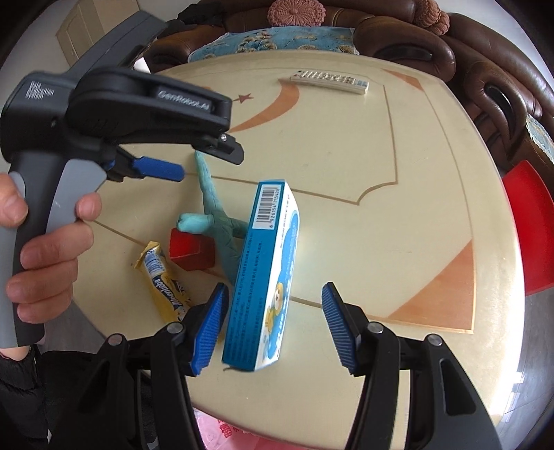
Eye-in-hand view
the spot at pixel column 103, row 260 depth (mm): 202
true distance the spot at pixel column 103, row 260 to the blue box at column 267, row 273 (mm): 233
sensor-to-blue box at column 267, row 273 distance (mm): 107
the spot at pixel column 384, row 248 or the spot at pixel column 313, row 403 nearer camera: spot at pixel column 313, row 403
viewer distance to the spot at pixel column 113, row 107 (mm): 64
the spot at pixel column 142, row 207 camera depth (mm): 228
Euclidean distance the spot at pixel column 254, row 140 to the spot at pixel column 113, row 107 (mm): 205
